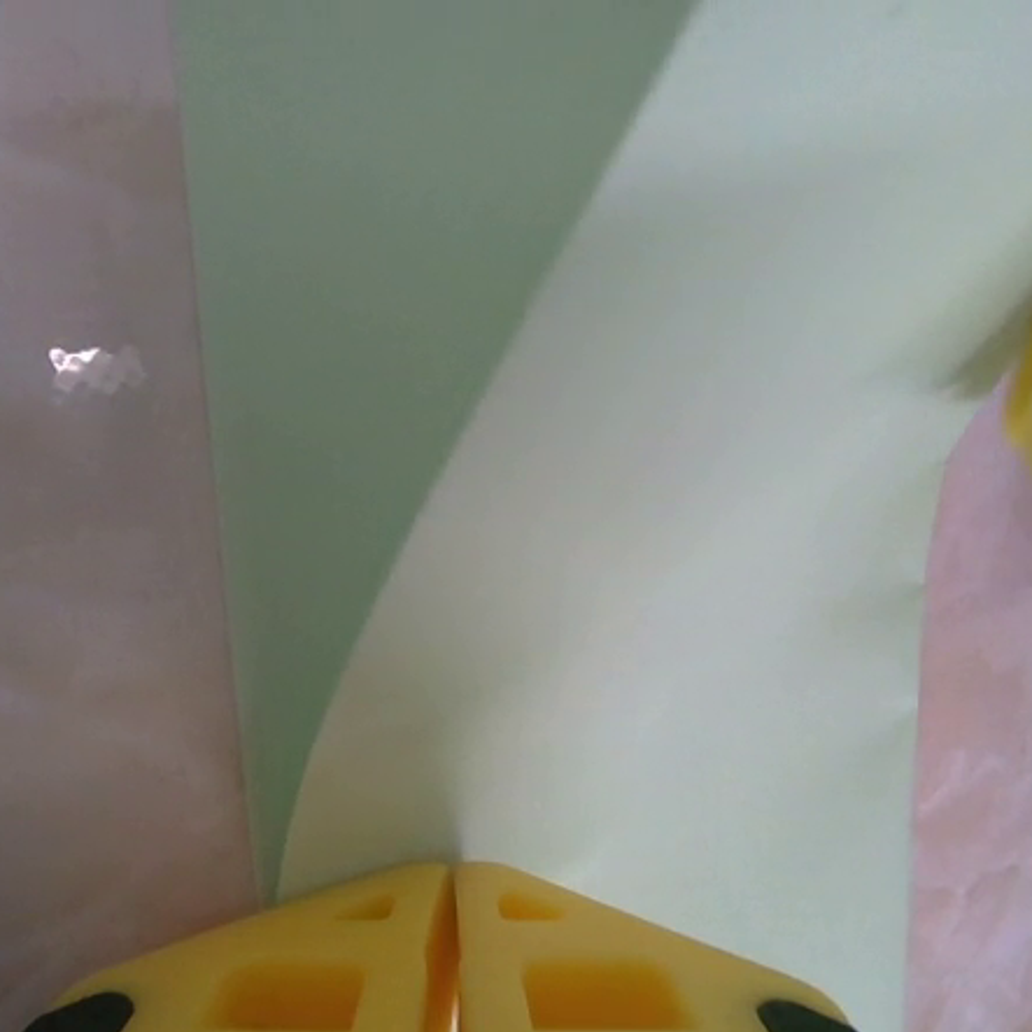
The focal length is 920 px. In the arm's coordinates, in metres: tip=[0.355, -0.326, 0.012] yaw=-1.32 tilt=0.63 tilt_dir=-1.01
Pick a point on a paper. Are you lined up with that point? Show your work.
Paper: pixel (630, 681)
Spot straight below the gripper: (444, 901)
Offset right in the image: about 0.022 m
Offset up in the image: about 0.020 m
Image right, in the arm's axes = (cos(yaw), sin(yaw)) = (cos(-1.32), sin(-1.32)) = (0.248, -0.969)
Image up, in the arm's axes = (-sin(yaw), cos(yaw)) = (0.969, 0.248)
Move = offset right * image right + offset up * image up = 0.022 * (0.248, -0.969) + 0.020 * (0.969, 0.248) = (0.025, -0.016) m
New position = tip + move = (0.355, -0.326) + (0.025, -0.016) = (0.380, -0.342) m
Distance to move = sqrt(0.025^2 + (-0.016)^2) = 0.030 m
Lined up (within 0.02 m)? 0.030 >= 0.02, so no
